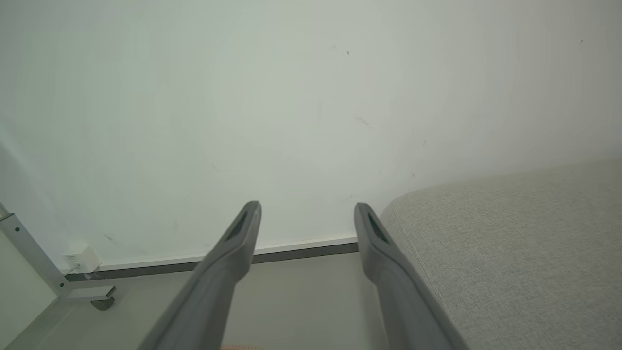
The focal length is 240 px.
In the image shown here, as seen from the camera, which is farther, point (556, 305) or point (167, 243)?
point (167, 243)

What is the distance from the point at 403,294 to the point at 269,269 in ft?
2.664

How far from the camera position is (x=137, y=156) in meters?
0.684

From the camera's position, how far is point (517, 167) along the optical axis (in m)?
0.662

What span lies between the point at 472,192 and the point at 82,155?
0.999 meters

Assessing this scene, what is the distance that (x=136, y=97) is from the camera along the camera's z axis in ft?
1.995

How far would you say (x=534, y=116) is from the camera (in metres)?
0.597

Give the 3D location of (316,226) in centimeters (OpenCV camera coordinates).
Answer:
(1.8, 10.8, 78.5)

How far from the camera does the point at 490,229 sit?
30.7 centimetres

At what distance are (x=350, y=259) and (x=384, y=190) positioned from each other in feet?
0.860

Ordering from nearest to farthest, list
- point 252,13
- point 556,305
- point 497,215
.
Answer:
point 556,305, point 497,215, point 252,13

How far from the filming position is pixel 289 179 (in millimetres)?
706

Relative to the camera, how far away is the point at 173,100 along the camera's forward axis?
609mm

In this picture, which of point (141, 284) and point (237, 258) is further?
point (141, 284)

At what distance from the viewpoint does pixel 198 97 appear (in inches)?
23.77

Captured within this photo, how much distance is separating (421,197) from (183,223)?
72.7 cm

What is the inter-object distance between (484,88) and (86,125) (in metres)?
1.064

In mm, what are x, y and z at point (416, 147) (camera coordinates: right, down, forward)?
(291, -127, 649)

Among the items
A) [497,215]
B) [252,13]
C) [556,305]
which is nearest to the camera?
[556,305]

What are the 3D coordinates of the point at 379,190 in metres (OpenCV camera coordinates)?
(0.206, -0.011, 0.715)

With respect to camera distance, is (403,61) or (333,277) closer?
(403,61)

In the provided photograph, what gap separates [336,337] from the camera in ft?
1.904

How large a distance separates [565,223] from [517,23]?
19.79 inches
